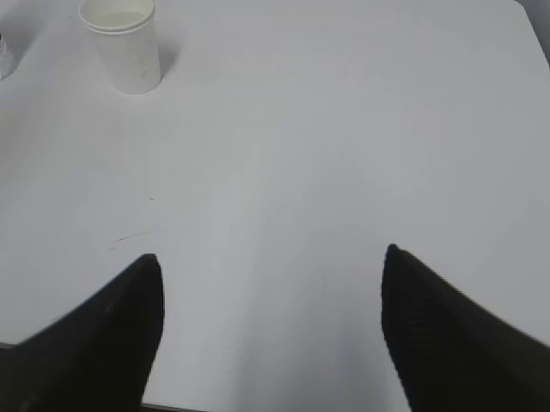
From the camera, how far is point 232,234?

Estimated at 37.4 centimetres.

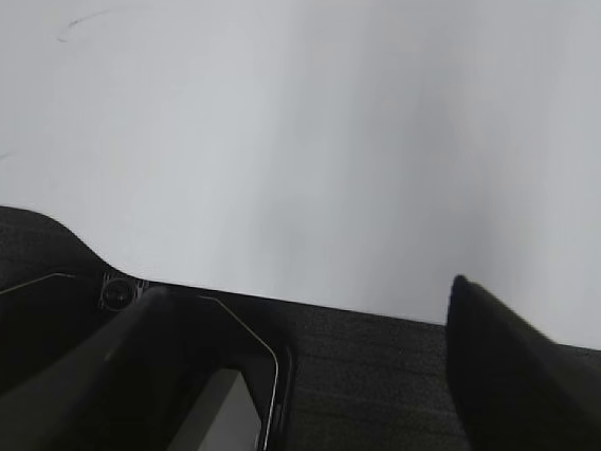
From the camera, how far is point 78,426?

Estimated at 7.4 centimetres.

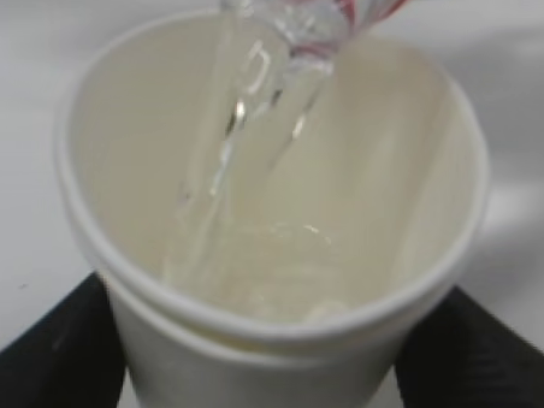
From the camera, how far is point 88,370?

Estimated at 9.6 centimetres.

